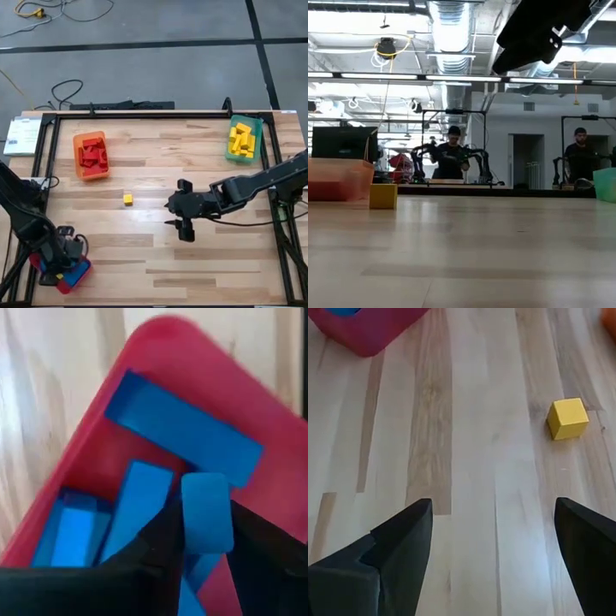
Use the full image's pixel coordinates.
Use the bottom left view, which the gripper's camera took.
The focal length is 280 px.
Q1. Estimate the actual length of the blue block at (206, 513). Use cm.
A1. 2.4cm.

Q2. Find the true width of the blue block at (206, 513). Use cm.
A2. 1.5cm.

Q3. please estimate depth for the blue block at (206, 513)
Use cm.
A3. 8.2cm.

